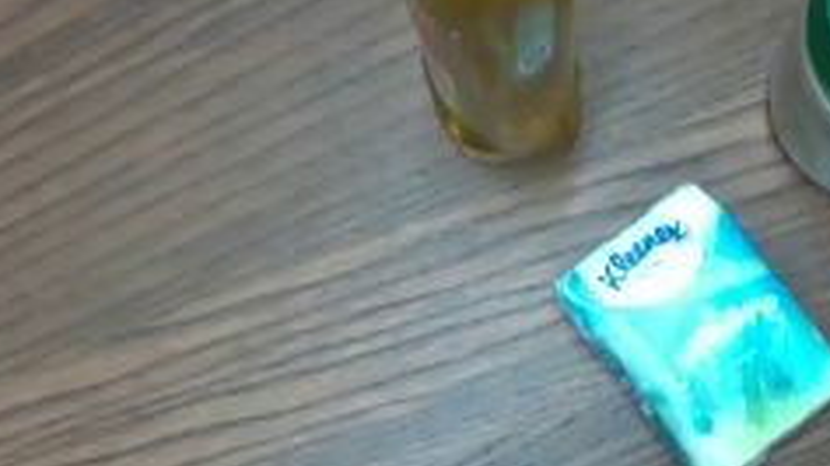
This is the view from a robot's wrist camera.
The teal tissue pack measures 5.1 cm across.
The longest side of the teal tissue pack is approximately 7.2 cm.
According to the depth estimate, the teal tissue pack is 32.1 cm from the camera.
